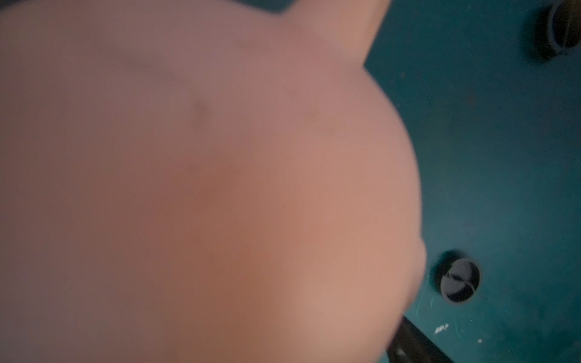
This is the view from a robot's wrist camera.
Query: Give the depth of the spot at 423,345 relative to the camera. (in cm) Leave out the unit.
Result: 6.8
Query: Tell me which of the spot at 479,295 and the spot at 458,116 sits nearer to the lens.
Result: spot at 458,116
Query: How much distance separates the camera from the spot at 515,232? (in cm) Leave out the unit.
Result: 15.8
Query: i need the depth for the spot at 487,116
(in cm) Leave out the unit.
Result: 13.9
Query: Please tell me the depth of the spot at 527,87 as seen from the camera. (in cm) Leave out the unit.
Result: 14.0
Query: Please tell me the depth of the spot at 507,168 as seen from the camera. (in cm) Leave out the unit.
Result: 14.8
